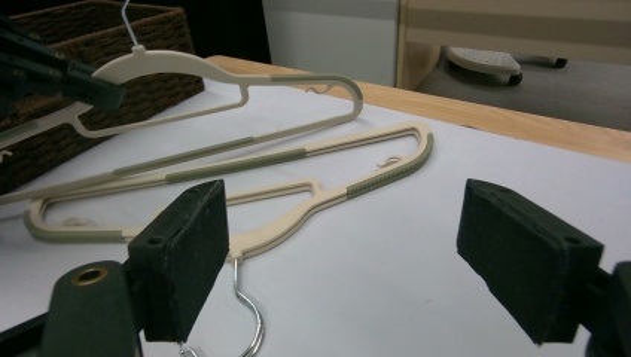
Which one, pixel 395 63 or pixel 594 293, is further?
pixel 395 63

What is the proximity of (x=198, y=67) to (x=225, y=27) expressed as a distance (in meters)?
1.38

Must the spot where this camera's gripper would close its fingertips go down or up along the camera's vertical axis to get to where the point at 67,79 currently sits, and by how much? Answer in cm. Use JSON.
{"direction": "up", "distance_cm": 8.3}

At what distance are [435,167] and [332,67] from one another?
4.779ft

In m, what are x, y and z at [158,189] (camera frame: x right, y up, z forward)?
(-0.162, -0.012, 0.333)

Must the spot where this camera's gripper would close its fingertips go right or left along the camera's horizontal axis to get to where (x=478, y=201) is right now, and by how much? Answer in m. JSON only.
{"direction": "right", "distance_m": 0.036}

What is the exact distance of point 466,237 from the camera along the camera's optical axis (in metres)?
0.10

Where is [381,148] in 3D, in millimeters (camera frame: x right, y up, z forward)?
(72, 32, 347)

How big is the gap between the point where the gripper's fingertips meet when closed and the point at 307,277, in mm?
143

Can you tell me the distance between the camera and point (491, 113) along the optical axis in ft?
1.34

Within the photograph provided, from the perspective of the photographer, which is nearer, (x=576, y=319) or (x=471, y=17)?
(x=576, y=319)

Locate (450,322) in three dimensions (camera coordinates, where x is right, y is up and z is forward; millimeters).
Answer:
(85, -91, 202)

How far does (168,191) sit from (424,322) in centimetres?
26.4

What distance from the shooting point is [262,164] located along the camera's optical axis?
34.4 cm

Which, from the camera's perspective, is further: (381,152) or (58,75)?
(381,152)

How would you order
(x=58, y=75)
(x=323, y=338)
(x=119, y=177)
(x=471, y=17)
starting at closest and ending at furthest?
(x=323, y=338)
(x=58, y=75)
(x=119, y=177)
(x=471, y=17)

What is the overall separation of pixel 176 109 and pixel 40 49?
0.22 m

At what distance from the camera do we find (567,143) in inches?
13.63

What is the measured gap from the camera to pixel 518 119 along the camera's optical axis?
39.2 cm

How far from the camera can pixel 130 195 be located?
1.084 feet

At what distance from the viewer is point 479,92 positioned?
1.61 m

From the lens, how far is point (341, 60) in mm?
1603

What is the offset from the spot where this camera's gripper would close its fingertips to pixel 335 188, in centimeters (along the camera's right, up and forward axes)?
(1.0, -0.3, 18.5)

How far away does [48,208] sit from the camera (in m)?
0.33

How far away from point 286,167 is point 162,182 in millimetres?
130

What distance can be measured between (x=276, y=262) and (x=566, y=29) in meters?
1.31

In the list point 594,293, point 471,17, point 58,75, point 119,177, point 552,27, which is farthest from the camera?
point 471,17
